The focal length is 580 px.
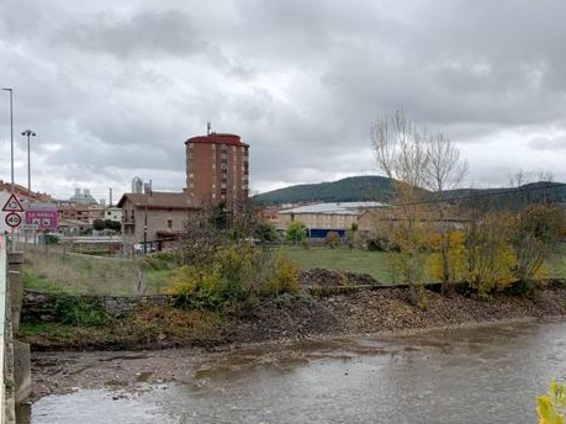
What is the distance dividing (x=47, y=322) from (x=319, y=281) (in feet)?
38.7

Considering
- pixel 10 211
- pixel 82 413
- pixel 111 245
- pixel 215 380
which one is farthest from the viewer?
pixel 111 245

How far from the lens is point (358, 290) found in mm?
24977

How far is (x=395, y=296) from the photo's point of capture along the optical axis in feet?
83.4

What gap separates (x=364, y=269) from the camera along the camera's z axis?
3666cm

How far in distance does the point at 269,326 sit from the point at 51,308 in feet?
24.4

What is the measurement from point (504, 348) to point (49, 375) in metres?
13.8

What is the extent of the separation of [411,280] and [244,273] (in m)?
7.94

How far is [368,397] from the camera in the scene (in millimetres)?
13212

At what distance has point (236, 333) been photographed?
20600 millimetres

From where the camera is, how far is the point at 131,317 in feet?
68.2

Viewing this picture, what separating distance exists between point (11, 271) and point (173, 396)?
895 centimetres

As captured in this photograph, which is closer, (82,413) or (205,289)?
(82,413)

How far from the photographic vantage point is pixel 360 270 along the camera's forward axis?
117 ft

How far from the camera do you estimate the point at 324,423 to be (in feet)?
37.3

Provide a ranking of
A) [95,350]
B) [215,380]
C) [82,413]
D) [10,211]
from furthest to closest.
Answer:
1. [10,211]
2. [95,350]
3. [215,380]
4. [82,413]

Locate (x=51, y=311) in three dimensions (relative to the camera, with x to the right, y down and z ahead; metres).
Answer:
(-7.81, 3.36, 20.25)

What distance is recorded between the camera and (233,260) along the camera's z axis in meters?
22.2

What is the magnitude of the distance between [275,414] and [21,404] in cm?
568

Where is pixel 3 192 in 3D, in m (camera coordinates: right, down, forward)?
(-23.14, -1.58, 49.88)

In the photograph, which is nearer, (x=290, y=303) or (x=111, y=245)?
(x=290, y=303)

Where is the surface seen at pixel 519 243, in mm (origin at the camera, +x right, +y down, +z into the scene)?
(11910, 1589, 28621)
